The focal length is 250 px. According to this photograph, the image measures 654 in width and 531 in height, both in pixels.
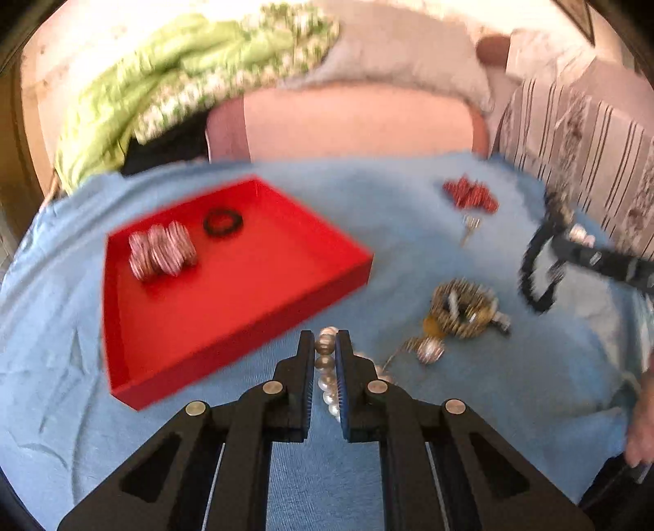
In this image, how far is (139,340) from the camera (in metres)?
0.174

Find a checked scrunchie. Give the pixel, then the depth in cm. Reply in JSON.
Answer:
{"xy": [162, 251], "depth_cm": 22.2}

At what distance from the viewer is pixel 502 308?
210 mm

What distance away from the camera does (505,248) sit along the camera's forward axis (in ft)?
0.927

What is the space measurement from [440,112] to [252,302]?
0.684m

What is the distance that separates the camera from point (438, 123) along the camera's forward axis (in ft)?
1.790

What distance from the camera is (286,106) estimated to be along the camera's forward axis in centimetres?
46.9

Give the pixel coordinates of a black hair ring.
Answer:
(223, 223)

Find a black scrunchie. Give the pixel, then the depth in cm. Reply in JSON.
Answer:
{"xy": [527, 278], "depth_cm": 12.4}

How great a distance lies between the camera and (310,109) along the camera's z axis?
481mm

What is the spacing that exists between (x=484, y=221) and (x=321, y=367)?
35.5 centimetres

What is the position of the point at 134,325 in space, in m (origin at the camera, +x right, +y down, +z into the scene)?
(-0.182, 0.050, 0.185)

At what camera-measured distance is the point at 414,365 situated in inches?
6.80

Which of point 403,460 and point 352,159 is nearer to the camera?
point 403,460

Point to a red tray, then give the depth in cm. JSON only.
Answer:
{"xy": [286, 282], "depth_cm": 23.4}

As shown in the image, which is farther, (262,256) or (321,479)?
(262,256)

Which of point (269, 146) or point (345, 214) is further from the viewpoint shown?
point (269, 146)

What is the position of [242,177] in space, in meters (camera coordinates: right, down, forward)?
(-0.156, -0.179, 0.431)

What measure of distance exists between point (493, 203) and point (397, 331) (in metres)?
0.308

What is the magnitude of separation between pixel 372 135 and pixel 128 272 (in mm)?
566

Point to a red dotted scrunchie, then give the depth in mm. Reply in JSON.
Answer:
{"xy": [470, 194], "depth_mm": 340}

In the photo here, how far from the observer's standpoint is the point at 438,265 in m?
0.257
